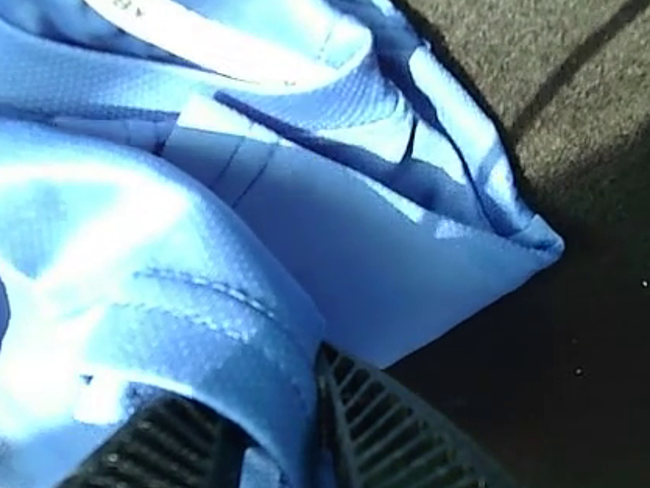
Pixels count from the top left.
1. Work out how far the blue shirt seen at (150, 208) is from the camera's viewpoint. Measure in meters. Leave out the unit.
0.12
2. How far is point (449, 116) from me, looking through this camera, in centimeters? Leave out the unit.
16
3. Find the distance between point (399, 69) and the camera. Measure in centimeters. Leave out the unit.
15
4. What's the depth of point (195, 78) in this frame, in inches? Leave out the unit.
5
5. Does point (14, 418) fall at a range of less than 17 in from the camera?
yes
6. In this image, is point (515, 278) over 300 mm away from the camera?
no
